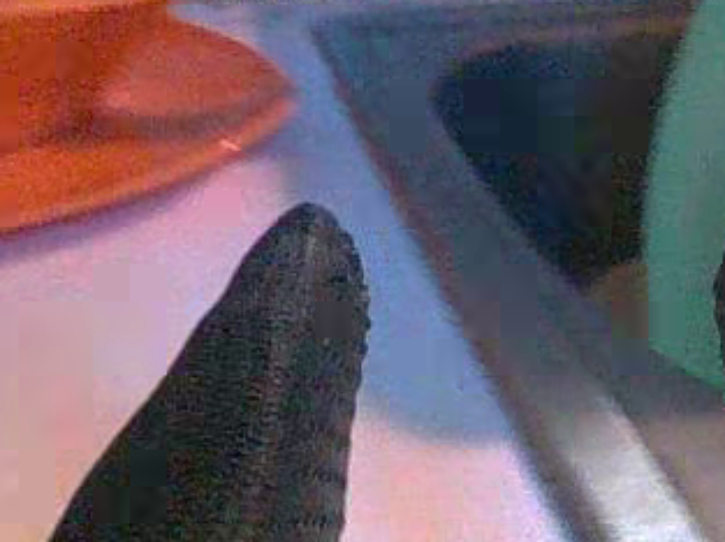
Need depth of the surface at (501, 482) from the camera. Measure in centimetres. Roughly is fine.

18 centimetres

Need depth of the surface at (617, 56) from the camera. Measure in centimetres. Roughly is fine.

47 centimetres

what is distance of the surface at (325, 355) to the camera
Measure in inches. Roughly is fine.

3 inches

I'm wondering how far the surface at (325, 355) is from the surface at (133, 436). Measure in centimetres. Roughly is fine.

2 centimetres

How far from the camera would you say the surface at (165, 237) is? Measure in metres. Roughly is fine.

0.28 metres

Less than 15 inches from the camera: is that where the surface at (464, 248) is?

Yes

